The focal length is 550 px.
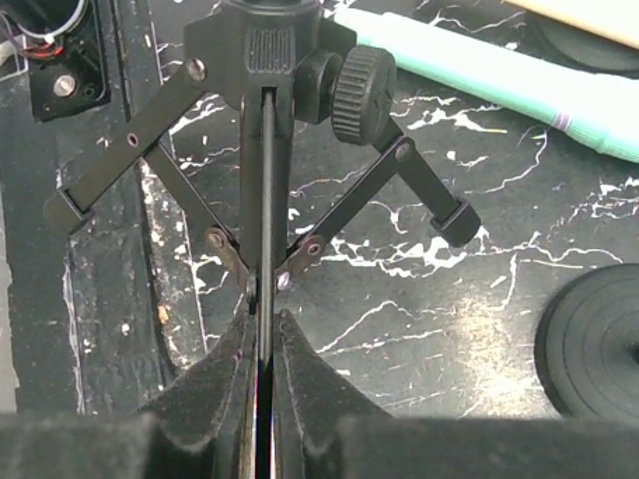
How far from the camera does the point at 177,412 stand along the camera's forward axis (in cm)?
7.6

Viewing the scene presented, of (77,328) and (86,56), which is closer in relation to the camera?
(77,328)

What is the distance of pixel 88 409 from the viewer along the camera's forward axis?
1.247 ft

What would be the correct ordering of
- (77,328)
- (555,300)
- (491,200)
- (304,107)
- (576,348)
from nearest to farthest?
(304,107) < (576,348) < (555,300) < (491,200) < (77,328)

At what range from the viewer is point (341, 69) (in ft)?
0.42

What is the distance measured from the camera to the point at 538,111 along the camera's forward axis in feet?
1.17

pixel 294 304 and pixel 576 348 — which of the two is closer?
pixel 576 348

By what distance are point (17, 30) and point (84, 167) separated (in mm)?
143

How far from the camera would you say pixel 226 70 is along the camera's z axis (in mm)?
126

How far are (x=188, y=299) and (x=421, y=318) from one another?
16.4cm

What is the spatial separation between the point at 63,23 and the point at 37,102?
7.1cm

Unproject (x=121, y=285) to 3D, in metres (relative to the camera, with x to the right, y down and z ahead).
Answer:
(-0.150, 0.034, 0.403)

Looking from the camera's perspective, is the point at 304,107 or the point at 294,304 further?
the point at 294,304

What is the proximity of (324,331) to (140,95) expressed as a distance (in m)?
0.25

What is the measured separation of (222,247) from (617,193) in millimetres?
293

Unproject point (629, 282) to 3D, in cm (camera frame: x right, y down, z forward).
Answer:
(17.9, 2.5, 33.2)

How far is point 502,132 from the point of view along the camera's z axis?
384 mm

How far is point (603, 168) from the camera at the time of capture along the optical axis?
36.8 cm

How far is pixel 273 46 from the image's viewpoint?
4.59 inches

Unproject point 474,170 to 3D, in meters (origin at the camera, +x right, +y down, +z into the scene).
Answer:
(0.103, -0.046, 0.380)

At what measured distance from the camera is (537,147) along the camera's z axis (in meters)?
0.38

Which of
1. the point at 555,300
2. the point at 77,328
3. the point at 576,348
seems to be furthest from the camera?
the point at 77,328

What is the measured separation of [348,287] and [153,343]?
14.6 cm
